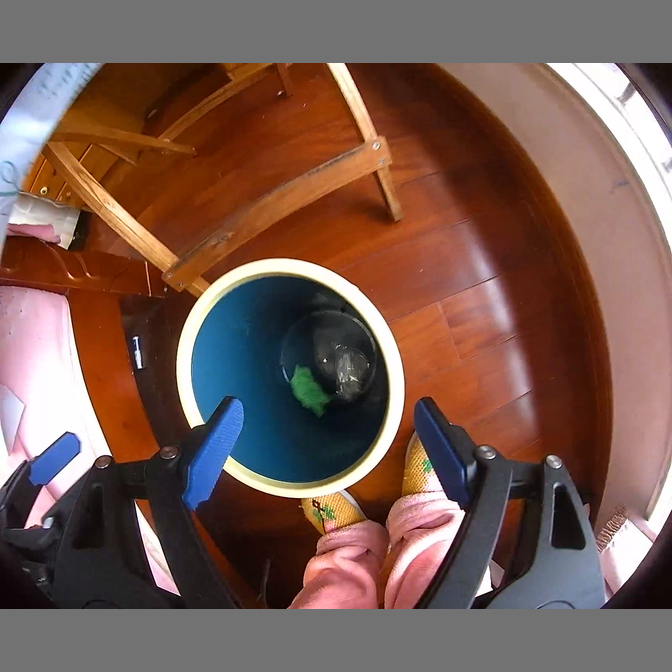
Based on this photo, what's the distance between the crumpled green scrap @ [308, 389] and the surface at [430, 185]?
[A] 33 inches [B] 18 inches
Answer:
[B] 18 inches
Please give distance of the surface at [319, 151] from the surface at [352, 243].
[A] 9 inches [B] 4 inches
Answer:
[A] 9 inches
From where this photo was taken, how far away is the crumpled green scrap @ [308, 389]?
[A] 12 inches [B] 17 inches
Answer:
[B] 17 inches
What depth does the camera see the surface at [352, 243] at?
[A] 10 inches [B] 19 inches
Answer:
[B] 19 inches
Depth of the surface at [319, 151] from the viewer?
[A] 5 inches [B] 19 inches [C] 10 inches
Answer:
[B] 19 inches
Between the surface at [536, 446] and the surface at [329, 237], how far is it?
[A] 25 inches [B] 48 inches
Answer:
[A] 25 inches
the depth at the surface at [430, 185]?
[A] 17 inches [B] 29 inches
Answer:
[A] 17 inches
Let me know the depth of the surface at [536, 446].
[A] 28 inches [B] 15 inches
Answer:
[B] 15 inches
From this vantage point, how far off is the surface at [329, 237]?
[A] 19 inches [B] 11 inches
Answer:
[A] 19 inches
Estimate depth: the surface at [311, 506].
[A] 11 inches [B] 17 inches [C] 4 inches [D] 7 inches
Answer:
[B] 17 inches
